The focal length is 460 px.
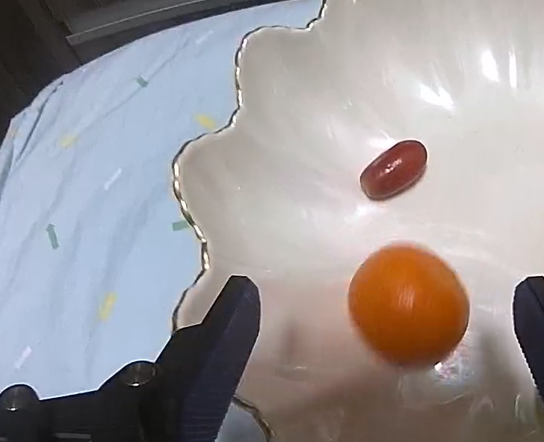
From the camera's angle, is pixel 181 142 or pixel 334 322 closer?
pixel 334 322

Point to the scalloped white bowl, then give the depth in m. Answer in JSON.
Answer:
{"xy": [213, 173], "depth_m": 0.173}

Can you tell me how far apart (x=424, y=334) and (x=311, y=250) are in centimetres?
6.4

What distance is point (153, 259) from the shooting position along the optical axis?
9.03 inches

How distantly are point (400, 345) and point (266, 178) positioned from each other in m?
0.09

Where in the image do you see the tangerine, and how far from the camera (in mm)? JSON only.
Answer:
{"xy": [409, 304], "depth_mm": 147}

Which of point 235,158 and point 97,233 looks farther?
point 97,233

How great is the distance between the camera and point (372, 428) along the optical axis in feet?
0.51

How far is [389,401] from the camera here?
0.16 m

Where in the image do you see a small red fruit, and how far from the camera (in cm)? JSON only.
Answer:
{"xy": [394, 170], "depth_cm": 19.5}

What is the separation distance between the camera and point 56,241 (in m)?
0.25

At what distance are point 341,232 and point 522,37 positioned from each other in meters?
0.14

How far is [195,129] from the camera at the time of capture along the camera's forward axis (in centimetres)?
26.0

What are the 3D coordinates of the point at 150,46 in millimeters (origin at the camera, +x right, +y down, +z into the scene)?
(-92, -119, 305)

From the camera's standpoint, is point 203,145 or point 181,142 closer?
point 203,145

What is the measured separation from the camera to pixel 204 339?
9.6 cm

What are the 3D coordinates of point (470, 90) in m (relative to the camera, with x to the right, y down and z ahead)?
(0.100, -0.066, 0.212)

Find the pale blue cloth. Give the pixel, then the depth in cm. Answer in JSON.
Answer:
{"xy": [93, 181], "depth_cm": 26.1}

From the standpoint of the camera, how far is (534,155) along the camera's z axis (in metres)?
0.20

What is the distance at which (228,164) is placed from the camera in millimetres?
178

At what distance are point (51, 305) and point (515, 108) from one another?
270 mm
